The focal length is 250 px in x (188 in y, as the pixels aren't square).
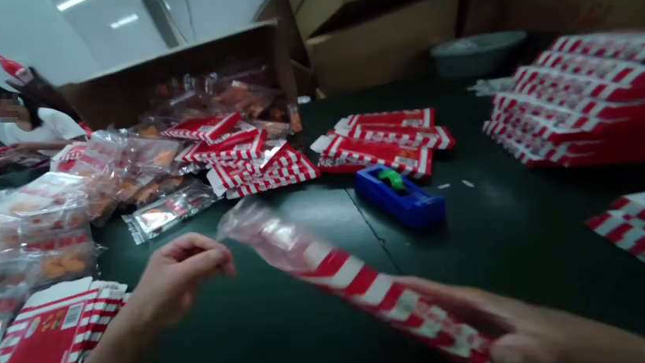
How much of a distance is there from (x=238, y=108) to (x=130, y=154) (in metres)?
0.39

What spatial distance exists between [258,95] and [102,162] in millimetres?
565

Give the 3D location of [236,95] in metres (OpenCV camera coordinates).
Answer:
(-0.295, -0.415, 0.835)

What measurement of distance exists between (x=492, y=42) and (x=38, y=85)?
2.50m

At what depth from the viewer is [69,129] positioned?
91.3 cm

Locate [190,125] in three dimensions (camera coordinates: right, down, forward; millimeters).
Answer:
(-344, -206, 593)

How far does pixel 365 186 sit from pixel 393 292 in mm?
350

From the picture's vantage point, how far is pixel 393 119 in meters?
0.82

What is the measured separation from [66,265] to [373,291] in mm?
583

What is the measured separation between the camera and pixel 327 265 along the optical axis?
0.18m

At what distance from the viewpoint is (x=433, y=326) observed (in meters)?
0.21

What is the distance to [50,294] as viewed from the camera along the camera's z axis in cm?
30.6

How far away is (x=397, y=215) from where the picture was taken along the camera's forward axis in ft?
1.63

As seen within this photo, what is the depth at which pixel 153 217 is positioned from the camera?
0.52 metres

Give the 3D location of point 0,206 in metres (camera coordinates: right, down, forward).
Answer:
(-0.744, 0.086, 0.359)

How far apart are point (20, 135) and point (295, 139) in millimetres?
1501

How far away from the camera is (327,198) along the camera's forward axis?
567 millimetres

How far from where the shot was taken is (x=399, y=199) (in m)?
0.49
